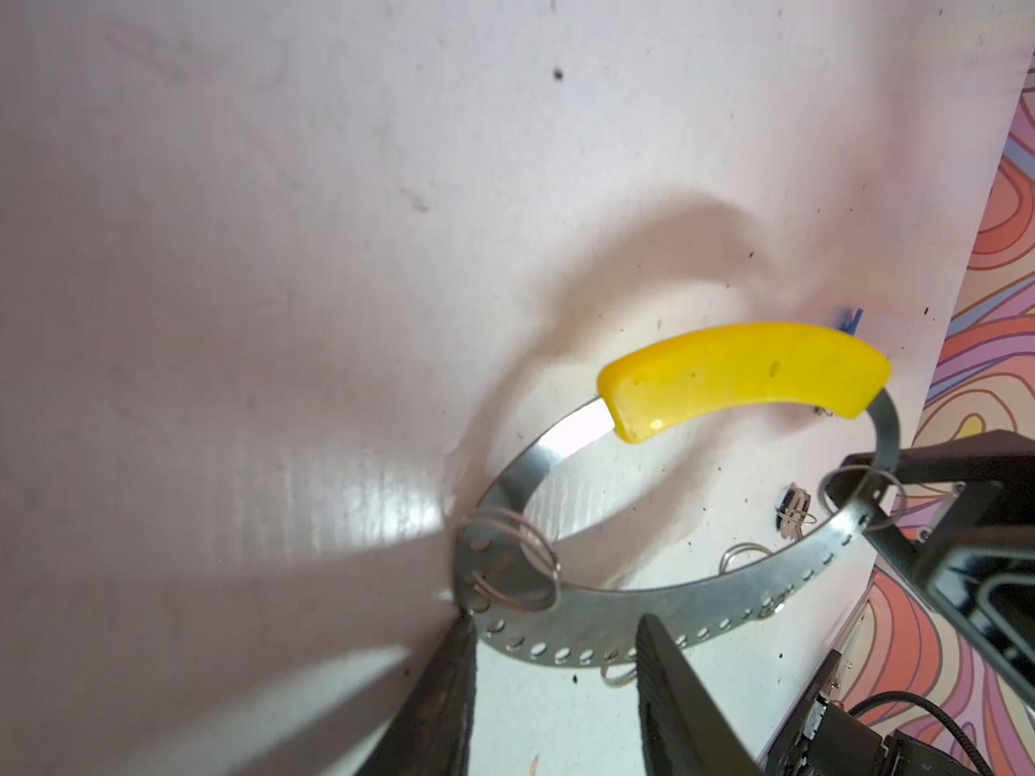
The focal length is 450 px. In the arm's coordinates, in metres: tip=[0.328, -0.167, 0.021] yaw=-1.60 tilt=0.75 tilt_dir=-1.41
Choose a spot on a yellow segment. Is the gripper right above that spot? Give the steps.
Yellow segment: pixel (708, 371)
Going straight down, the gripper lands at: (524, 621)
Offset right in the picture: about 0.030 m
Offset up in the picture: about 0.054 m
Picture right, in the arm's axes = (cos(yaw), sin(yaw)) = (cos(-1.60), sin(-1.60)) = (-0.029, -1.000)
Picture up, in the arm's axes = (-sin(yaw), cos(yaw)) = (1.000, -0.029)
Move = offset right * picture right + offset up * picture up = 0.030 * (-0.029, -1.000) + 0.054 * (1.000, -0.029) = (0.053, -0.032) m
New position = tip + move = (0.328, -0.167) + (0.053, -0.032) = (0.381, -0.199) m
Length of the move = sqrt(0.053^2 + (-0.032)^2) = 0.062 m
Lined up (within 0.02 m)? 0.062 >= 0.02, so no
